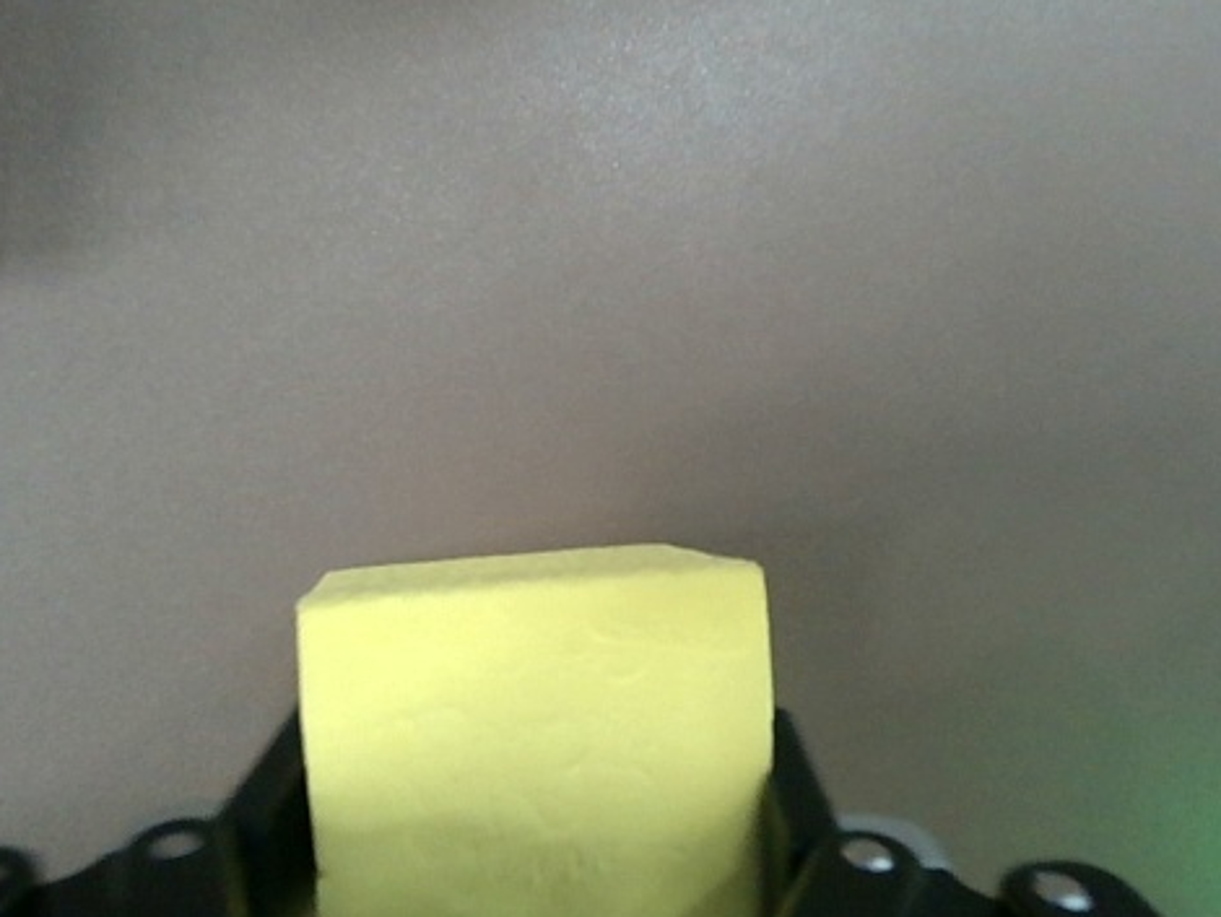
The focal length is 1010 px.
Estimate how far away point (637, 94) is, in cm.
19.5
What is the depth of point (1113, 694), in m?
0.204
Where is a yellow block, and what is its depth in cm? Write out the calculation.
Pixel: (539, 728)
Edges: (310, 779), (762, 779)
Size in pixels = 762 − 310 = 452 px
Real size ≈ 5.7 cm
Depth = focal length × real size / size in pixels = 1010 × 5.7 / 452 = 12.7 cm
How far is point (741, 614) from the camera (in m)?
0.132
